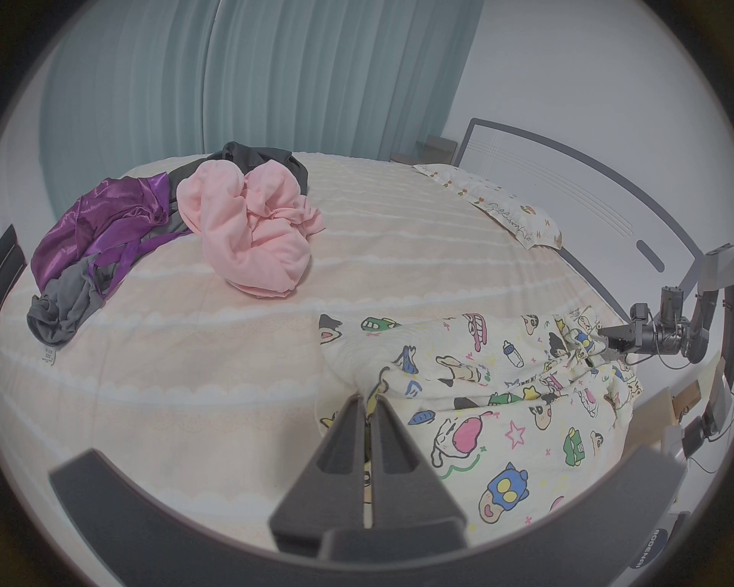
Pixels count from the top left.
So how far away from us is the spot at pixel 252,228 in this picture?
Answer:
The camera sees the spot at pixel 252,228 at a depth of 17.7 centimeters.
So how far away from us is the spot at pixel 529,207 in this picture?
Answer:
The camera sees the spot at pixel 529,207 at a depth of 55.8 centimeters.
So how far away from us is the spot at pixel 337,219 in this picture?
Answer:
The camera sees the spot at pixel 337,219 at a depth of 34.1 centimeters.
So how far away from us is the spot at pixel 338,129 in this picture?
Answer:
The camera sees the spot at pixel 338,129 at a depth of 104.6 centimeters.
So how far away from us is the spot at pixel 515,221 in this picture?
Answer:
The camera sees the spot at pixel 515,221 at a depth of 53.6 centimeters.
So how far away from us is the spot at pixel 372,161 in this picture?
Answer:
The camera sees the spot at pixel 372,161 at a depth of 94.4 centimeters.
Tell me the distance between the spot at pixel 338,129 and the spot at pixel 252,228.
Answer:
The vector from the spot at pixel 338,129 to the spot at pixel 252,228 has a length of 132.4 centimeters.
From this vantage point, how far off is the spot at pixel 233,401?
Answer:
Measured from the camera, the spot at pixel 233,401 is 11.6 centimeters away.
